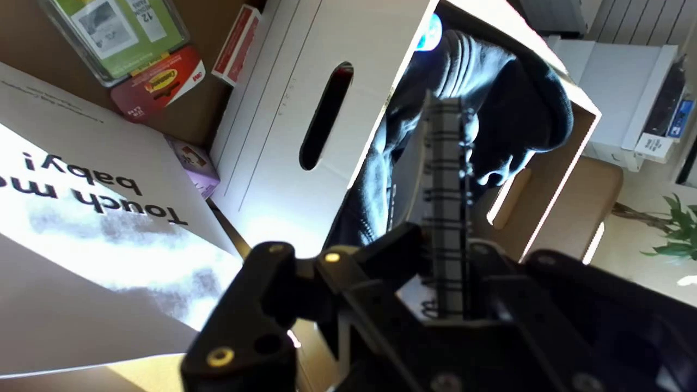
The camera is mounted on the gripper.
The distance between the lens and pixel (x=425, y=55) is 36.0cm.
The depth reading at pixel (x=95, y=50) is 36.0cm.
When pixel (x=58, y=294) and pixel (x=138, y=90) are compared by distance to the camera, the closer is pixel (x=58, y=294).
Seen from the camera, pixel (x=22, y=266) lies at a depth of 19.5cm.
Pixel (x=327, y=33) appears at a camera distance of 37.8cm.
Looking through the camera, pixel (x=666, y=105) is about 157.9cm away.
